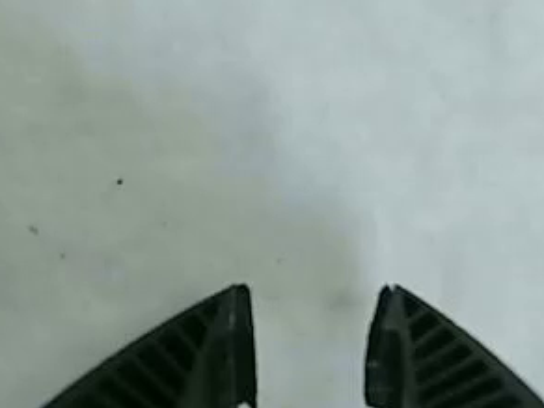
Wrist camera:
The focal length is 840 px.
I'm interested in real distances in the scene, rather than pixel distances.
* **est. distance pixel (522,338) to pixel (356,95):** 2 in
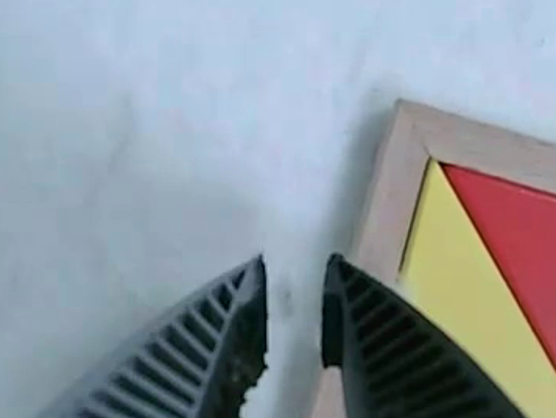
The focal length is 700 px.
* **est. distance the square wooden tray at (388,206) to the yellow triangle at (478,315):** 1 in
